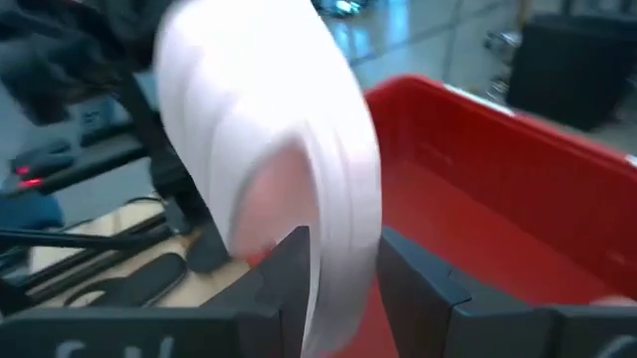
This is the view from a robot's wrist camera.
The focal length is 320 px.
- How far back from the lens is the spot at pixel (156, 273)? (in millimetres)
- Approx. 615 mm
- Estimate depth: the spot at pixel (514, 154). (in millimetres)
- Approx. 499 mm
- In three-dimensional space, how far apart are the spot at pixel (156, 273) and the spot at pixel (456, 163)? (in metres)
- Approx. 0.612 m
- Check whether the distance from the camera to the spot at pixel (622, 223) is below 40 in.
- Yes
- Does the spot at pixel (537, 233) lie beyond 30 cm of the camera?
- Yes
